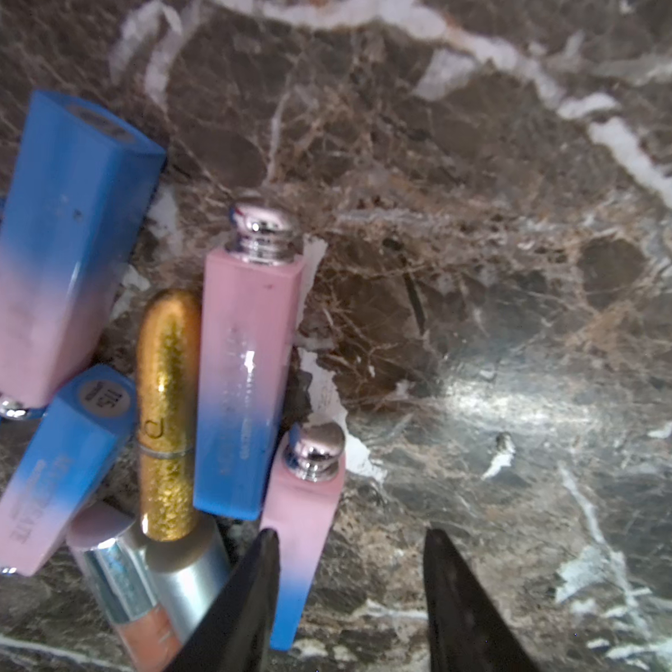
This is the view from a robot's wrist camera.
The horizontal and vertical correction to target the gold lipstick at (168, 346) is 4.5 cm to the left and 4.4 cm up.
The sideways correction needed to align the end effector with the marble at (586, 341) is 6.3 cm to the right.
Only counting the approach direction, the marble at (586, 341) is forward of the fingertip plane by 2.8 cm.
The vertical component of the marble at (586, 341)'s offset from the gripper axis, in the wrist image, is 4.1 cm up.
